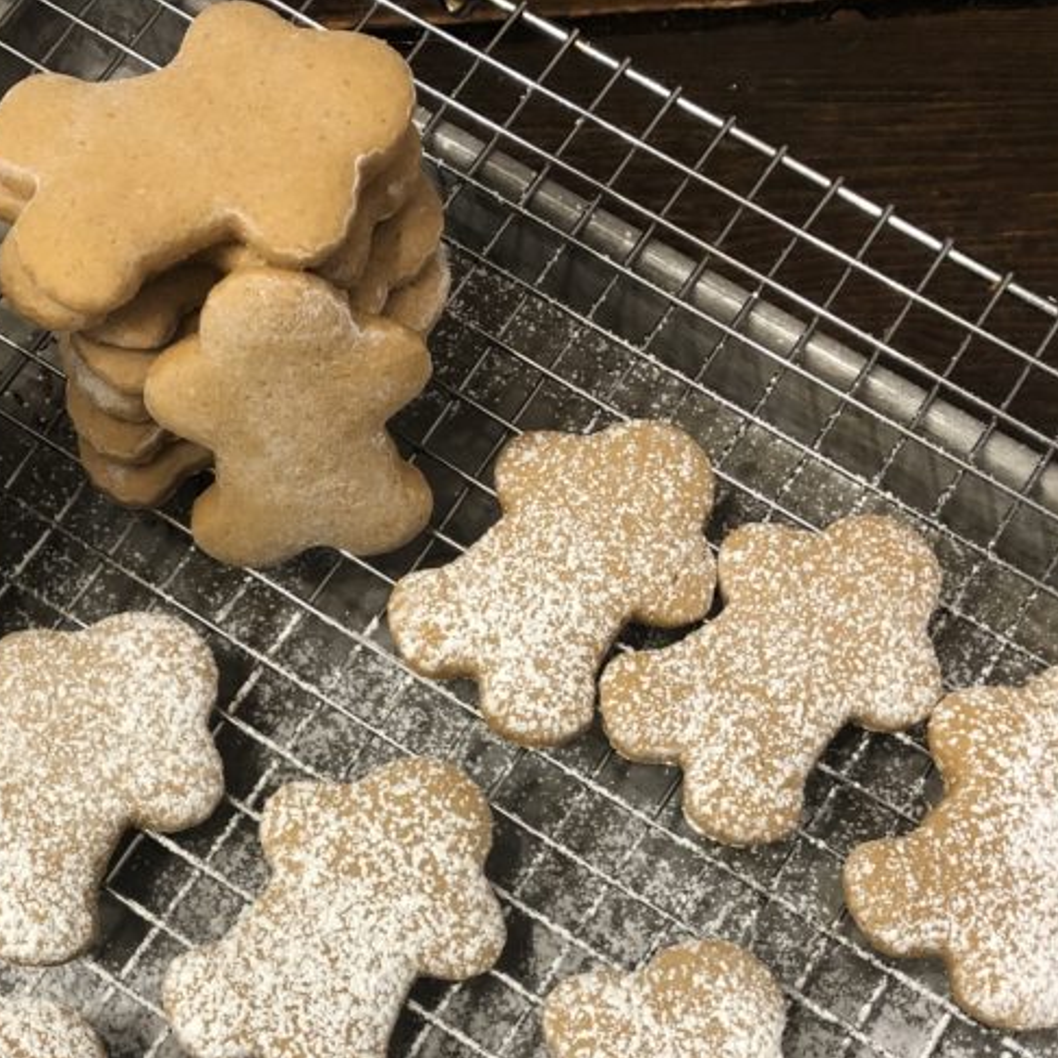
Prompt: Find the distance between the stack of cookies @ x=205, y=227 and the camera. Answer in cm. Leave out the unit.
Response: 47.1

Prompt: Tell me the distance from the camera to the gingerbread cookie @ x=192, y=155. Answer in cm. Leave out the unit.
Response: 47.1

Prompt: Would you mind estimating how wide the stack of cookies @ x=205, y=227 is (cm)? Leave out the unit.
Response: 7.7

